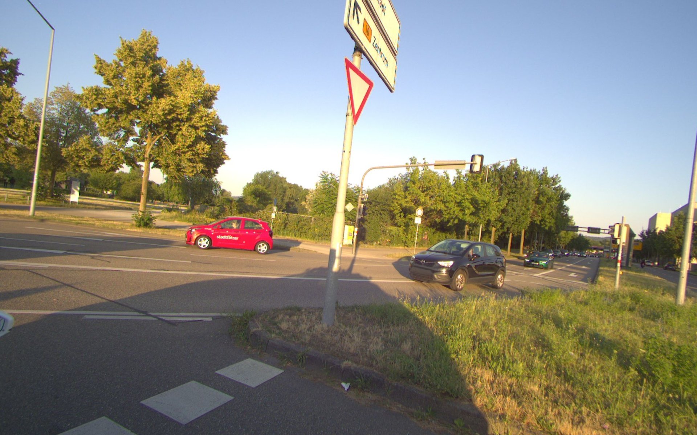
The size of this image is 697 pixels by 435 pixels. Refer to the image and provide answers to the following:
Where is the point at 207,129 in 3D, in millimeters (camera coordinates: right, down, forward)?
(-7645, -5028, 19138)

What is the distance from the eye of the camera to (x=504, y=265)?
12812mm

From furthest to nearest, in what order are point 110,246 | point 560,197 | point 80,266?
point 560,197 > point 110,246 > point 80,266

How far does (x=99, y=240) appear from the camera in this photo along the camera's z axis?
13.1 m

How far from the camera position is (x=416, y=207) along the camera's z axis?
111ft

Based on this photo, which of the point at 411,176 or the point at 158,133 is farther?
the point at 411,176

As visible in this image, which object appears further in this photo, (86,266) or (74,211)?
(74,211)

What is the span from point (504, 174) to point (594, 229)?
48373mm

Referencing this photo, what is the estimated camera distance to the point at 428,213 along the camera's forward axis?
121ft

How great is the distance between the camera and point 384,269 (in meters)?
15.7

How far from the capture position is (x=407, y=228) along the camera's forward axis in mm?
34002

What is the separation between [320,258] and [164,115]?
1025 cm

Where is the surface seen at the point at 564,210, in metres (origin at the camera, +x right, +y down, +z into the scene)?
(32.75, -2.48, 54.63)

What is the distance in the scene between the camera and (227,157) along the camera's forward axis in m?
22.6

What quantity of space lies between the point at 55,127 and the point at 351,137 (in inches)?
1208

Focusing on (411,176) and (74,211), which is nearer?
(74,211)

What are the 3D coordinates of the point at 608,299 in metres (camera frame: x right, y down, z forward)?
(7.52, 2.03, 10.44)

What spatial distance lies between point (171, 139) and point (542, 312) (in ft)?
72.0

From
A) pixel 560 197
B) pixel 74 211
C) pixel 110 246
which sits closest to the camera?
pixel 110 246

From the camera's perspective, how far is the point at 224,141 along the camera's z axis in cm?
2226

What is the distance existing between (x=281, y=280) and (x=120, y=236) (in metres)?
10.6

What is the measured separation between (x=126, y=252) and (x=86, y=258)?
6.37ft

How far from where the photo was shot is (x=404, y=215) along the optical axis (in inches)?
1475
